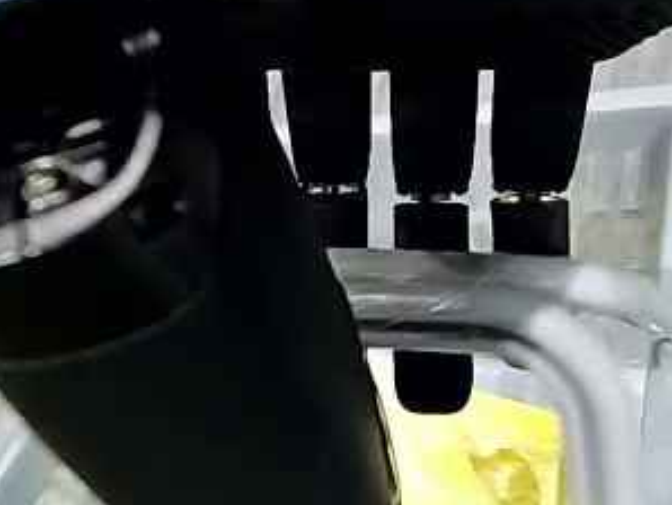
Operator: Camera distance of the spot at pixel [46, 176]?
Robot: About 5.6 cm.
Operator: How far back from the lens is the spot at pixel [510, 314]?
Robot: About 9.6 cm.
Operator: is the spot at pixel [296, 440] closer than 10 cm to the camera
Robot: Yes.
